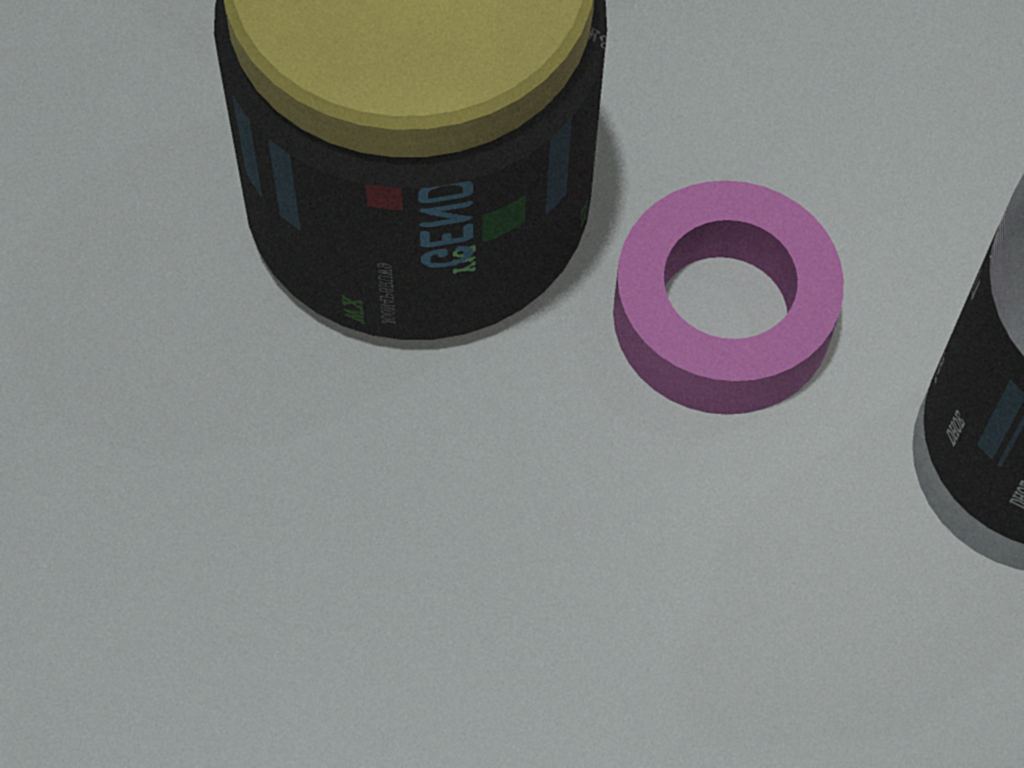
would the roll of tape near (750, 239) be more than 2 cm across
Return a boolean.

true

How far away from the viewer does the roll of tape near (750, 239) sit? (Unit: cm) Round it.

55 cm

